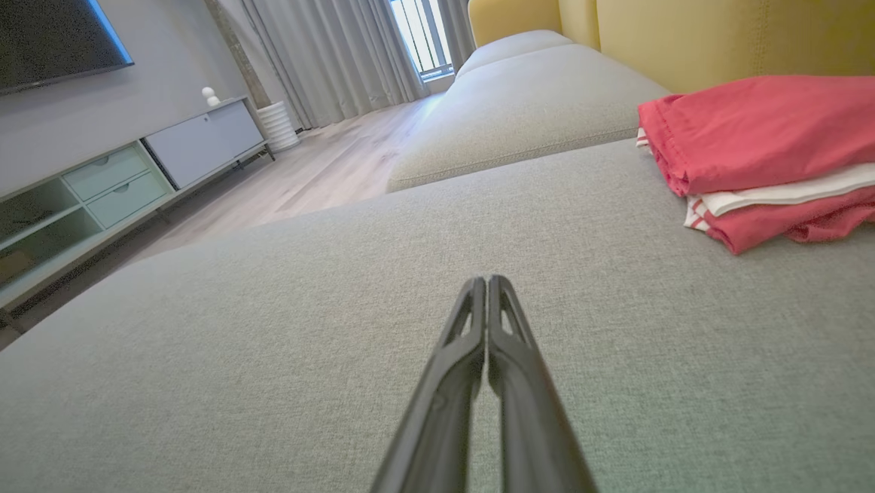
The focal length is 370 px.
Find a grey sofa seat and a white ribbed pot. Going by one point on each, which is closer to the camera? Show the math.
Grey sofa seat: pixel (544, 102), depth ≈ 68.2 cm
White ribbed pot: pixel (282, 139), depth ≈ 311.6 cm
Depths: 68.2 < 311.6
Closer: grey sofa seat
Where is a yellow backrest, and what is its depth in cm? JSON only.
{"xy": [711, 19], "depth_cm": 53.4}
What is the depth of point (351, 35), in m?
3.38
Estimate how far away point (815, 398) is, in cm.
14.5
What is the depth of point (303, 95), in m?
3.68
